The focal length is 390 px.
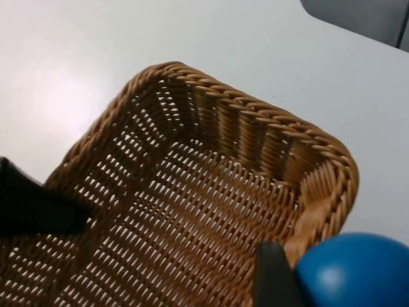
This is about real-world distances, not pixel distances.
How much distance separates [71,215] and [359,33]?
0.468 meters

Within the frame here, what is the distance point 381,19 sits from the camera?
0.535 m

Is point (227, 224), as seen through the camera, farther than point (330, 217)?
Yes

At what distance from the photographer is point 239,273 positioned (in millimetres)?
322

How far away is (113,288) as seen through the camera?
0.331 metres

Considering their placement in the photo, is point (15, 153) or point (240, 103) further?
point (15, 153)

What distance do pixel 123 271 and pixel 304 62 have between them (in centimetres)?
34.3

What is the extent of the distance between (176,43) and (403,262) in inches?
20.34

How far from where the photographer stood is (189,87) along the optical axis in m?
0.326

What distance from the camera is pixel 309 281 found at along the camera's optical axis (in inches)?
3.92

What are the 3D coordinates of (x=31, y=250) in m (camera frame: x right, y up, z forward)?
(-0.135, -0.068, 0.309)

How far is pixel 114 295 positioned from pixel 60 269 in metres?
0.050

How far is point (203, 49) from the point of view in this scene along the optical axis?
1.801ft

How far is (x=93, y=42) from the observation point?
602mm

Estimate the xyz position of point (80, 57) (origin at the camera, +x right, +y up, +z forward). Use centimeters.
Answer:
(-18.6, 16.1, 59.2)

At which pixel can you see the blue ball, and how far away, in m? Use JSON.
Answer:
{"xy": [351, 272], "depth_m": 0.096}

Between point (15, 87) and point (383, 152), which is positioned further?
point (15, 87)

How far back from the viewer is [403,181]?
16.24 inches
